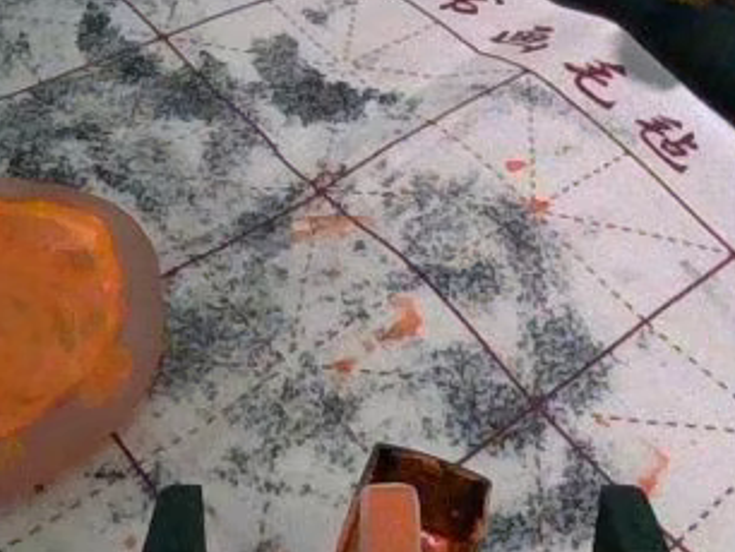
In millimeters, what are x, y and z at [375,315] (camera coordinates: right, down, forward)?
(2, 11, 278)

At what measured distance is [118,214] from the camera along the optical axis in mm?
275

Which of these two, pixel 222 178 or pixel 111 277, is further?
pixel 222 178

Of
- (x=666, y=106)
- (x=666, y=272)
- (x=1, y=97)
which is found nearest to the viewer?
(x=666, y=272)

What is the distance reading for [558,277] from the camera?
296 mm

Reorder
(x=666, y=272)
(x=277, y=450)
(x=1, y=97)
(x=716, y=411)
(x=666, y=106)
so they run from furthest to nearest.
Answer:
(x=666, y=106) → (x=1, y=97) → (x=666, y=272) → (x=716, y=411) → (x=277, y=450)

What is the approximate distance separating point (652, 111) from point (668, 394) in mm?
121

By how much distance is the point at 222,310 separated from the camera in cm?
28.0

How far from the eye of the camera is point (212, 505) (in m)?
0.239

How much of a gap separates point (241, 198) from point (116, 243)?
5.2cm

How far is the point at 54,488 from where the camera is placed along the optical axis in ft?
0.785

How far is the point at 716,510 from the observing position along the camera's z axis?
0.832 ft

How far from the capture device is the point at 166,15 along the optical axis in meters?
0.365

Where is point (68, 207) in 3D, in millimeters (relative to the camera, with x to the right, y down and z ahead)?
(-87, -20, 272)

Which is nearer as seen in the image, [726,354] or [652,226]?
[726,354]

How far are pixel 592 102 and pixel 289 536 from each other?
7.74 inches

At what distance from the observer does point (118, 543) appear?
23.2 centimetres

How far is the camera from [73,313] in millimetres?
252

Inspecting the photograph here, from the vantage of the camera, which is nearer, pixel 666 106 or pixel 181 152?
pixel 181 152

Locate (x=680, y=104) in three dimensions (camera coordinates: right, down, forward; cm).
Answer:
(11.8, -6.5, 35.3)

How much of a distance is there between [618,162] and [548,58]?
5.6 centimetres

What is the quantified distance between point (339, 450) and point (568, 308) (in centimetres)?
8.6

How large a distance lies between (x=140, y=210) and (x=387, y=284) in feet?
0.272
